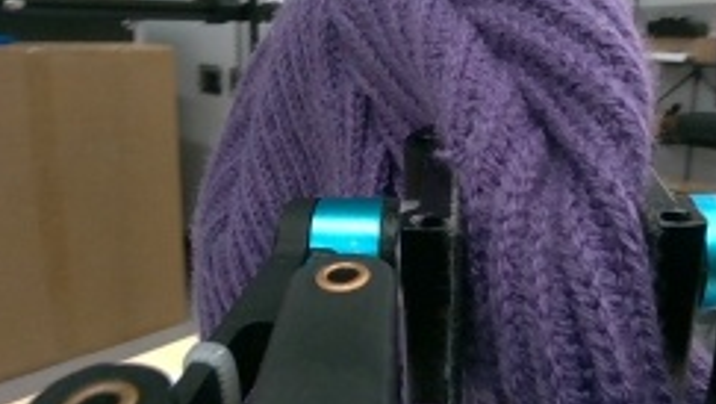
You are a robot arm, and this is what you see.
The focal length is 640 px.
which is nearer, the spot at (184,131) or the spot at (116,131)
spot at (116,131)
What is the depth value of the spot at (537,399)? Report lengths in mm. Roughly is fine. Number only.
82
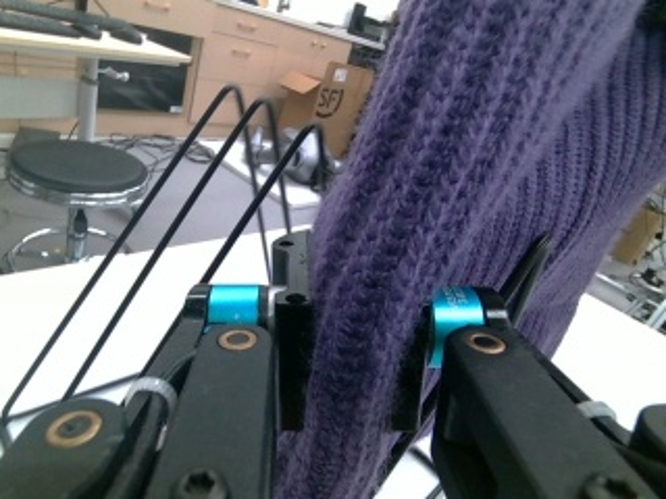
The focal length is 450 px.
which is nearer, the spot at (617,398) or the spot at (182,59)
spot at (617,398)
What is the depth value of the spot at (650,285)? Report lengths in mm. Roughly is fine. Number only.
2829
